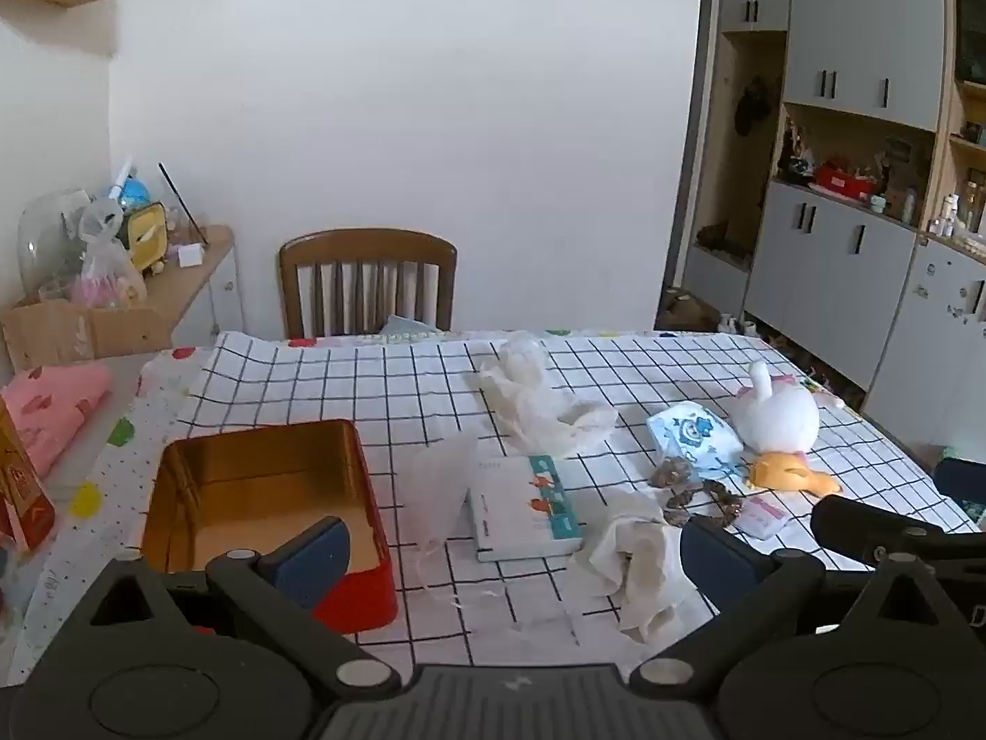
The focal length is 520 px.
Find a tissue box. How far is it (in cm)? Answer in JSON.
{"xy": [522, 515], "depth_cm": 41.6}
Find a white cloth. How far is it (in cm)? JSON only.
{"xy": [634, 552], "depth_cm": 38.1}
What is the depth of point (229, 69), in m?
0.92
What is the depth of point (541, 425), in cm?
52.3
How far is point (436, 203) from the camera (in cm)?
127.7
